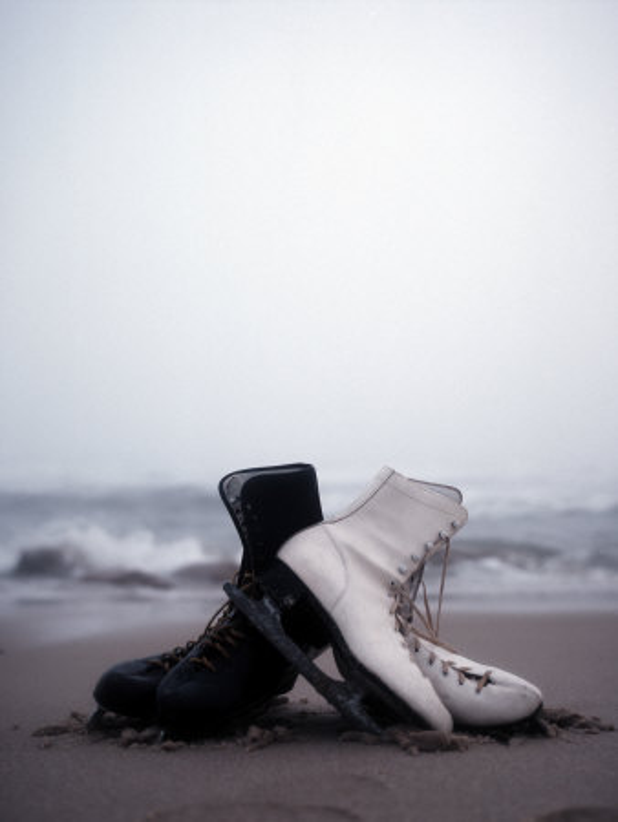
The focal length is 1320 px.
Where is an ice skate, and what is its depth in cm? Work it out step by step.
Position in the image: (384, 611)
Edge pixels: (326, 523), (468, 724)
Apparent size = √((468 - 326)² + (724 - 523)²) = 246 px
True size ≈ 24.8 cm
Distance = focal length × true size / apparent size = 1320 × 24.8 / 246 = 133.1 cm
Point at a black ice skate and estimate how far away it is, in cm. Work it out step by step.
Position in the image: (227, 634)
Edge pixels: (169, 726), (306, 464)
Apparent size = √((306 - 169)² + (726 - 464)²) = 296 px
True size ≈ 30.3 cm
Distance = focal length × true size / apparent size = 1320 × 30.3 / 296 = 135.1 cm
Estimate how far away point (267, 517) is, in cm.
139.9
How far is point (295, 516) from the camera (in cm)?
141.8
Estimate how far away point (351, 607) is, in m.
1.30
